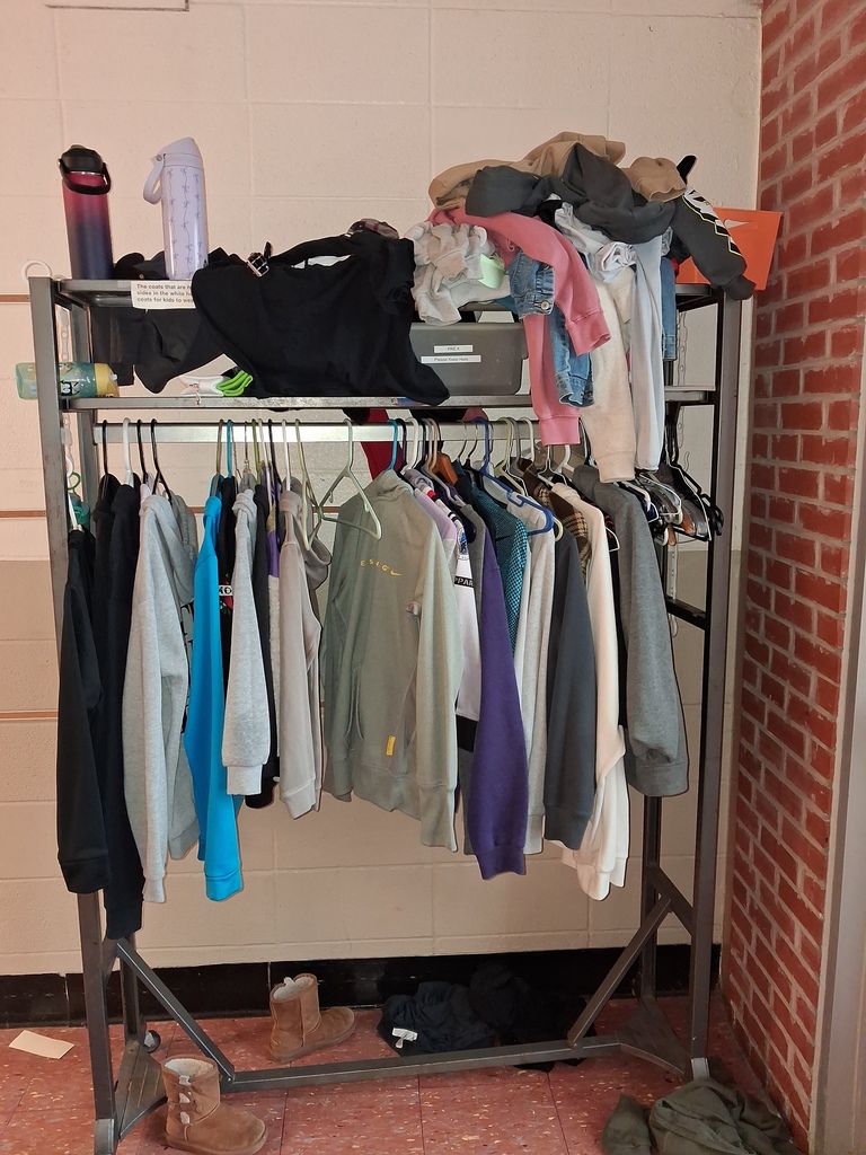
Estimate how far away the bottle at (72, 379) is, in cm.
174.9
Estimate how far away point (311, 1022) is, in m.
2.199
